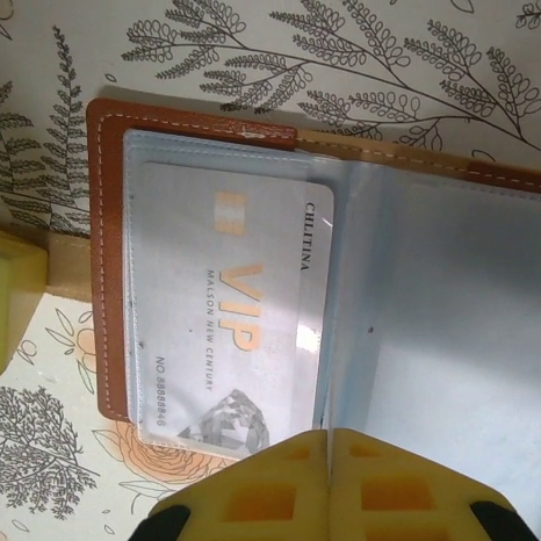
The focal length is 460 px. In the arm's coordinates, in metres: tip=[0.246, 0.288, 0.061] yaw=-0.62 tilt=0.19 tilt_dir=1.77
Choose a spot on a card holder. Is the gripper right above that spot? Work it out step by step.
Card holder: at (505, 338)
Going straight down, the gripper lands at: (346, 354)
Offset right in the image ≈ 0.046 m
Offset up in the image ≈ 0.007 m
Image right, in the arm's axes = (cos(yaw), sin(yaw)) = (cos(-0.62), sin(-0.62)) = (0.814, -0.581)
Image up, in the arm's axes = (-sin(yaw), cos(yaw)) = (0.581, 0.814)
Move = offset right × image right + offset up × image up = 0.046 × (0.814, -0.581) + 0.007 × (0.581, 0.814) = (0.042, -0.021) m
Goal = tip + move = (0.246, 0.288) + (0.042, -0.021) = (0.288, 0.267) m
Distance to move = √(0.042² + (-0.021)²) = 0.047 m
Lined up (within 0.02 m)? 0.047 ≥ 0.02, so no
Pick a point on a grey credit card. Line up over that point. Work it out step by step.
Grey credit card: at (226, 312)
Going straight down, the gripper lands at: (346, 354)
Offset right in the image ≈ -0.033 m
Offset up in the image ≈ 0.014 m
Image right, in the arm's axes = (cos(yaw), sin(yaw)) = (cos(-0.62), sin(-0.62)) = (0.814, -0.581)
Image up, in the arm's axes = (-sin(yaw), cos(yaw)) = (0.581, 0.814)
Move = offset right × image right + offset up × image up = -0.033 × (0.814, -0.581) + 0.014 × (0.581, 0.814) = (-0.019, 0.031) m
Goal = tip + move = (0.246, 0.288) + (-0.019, 0.031) = (0.227, 0.319) m
Distance to move = √((-0.019)² + 0.031²) = 0.036 m
Already lined up (within 0.02 m)? 0.036 ≥ 0.02, so no
